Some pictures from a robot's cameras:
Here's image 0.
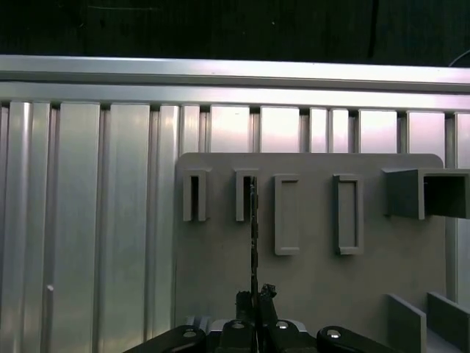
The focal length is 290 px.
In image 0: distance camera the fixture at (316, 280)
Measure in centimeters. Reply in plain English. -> Around 22.2 centimeters.
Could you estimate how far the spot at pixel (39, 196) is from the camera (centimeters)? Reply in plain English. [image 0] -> Its depth is about 22.5 centimeters.
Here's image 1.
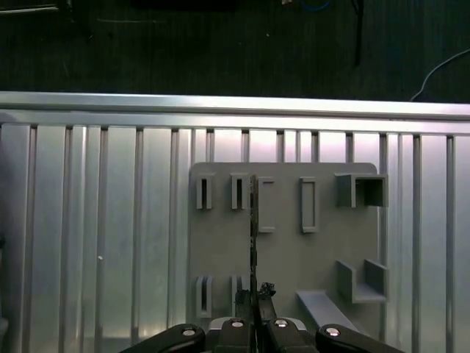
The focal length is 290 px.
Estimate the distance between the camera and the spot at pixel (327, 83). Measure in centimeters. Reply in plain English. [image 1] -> Approximately 113.1 centimeters.
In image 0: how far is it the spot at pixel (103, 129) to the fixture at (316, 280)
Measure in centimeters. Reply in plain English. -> roughly 20.2 centimeters
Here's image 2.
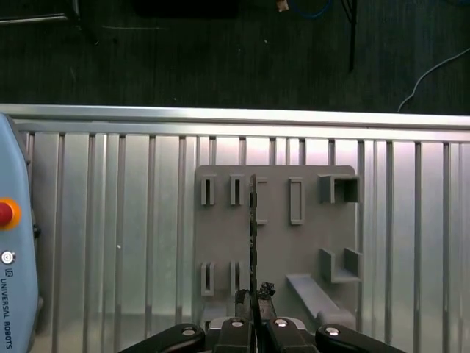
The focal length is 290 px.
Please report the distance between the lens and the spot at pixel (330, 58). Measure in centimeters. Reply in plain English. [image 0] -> I'd say 101.0 centimeters.
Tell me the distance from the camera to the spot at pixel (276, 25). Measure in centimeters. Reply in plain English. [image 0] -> I'd estimate 100.6 centimeters.
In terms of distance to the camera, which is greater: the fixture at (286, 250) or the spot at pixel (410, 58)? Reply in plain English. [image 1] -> That would be the spot at pixel (410, 58).
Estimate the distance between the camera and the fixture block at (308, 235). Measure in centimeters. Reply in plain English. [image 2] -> I'd estimate 37.7 centimeters.
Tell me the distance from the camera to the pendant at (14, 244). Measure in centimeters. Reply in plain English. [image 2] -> That's 32.8 centimeters.
